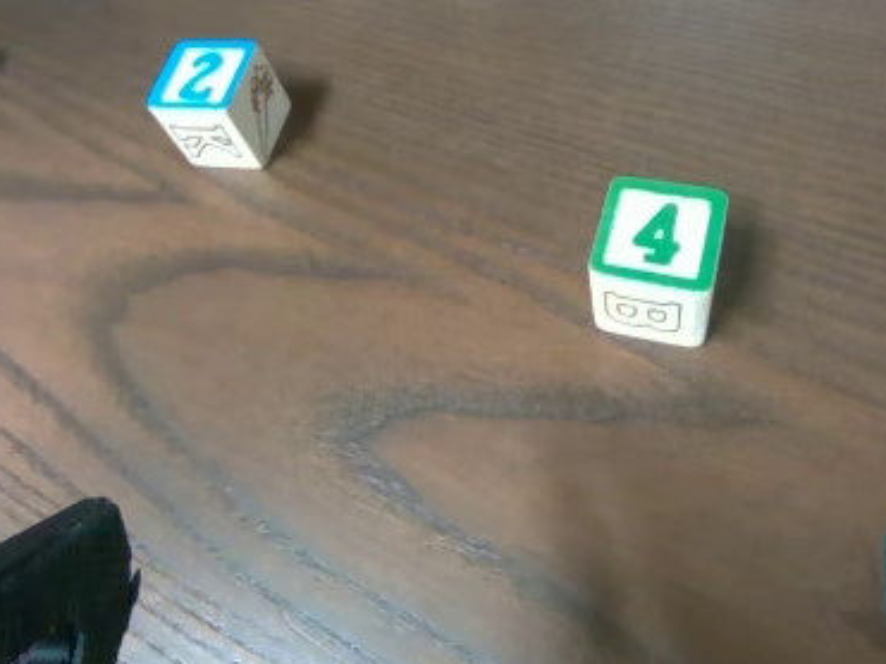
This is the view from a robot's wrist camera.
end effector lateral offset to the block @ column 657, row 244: right by 4 cm
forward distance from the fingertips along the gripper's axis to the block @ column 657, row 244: 10 cm
